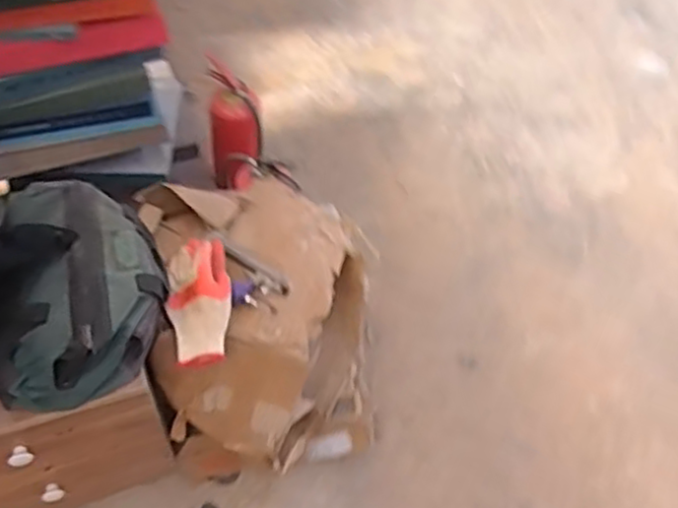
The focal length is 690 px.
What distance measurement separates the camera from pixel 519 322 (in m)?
1.814

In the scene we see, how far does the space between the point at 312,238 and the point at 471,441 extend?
63.3cm

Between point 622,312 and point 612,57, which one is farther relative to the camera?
point 612,57

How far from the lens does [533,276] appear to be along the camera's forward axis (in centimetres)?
188.4

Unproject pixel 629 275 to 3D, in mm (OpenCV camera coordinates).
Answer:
(799, 58, 1894)

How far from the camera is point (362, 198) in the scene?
2.014 meters

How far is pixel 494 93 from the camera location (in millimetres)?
2284

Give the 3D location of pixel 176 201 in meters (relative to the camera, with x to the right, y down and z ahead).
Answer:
(-0.328, -0.107, 1.400)

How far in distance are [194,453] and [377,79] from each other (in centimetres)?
138.9

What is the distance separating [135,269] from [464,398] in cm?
91.2

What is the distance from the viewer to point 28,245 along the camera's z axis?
1.146 metres

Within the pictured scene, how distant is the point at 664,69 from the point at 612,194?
546mm

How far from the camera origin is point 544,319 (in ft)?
5.973

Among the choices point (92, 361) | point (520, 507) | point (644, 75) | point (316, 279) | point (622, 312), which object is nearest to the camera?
point (92, 361)

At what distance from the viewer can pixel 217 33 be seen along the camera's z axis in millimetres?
2330

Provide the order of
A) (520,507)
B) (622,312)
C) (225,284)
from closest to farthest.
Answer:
(225,284) → (520,507) → (622,312)

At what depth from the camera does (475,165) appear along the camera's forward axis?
81.68 inches

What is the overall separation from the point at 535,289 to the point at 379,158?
60.0cm

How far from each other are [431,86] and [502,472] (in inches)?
49.31

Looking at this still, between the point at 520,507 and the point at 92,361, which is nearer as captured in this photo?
the point at 92,361

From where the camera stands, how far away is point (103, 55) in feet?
4.925

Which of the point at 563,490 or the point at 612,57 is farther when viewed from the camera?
the point at 612,57

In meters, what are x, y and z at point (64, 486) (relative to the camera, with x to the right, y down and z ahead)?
(-0.517, 0.439, 1.315)
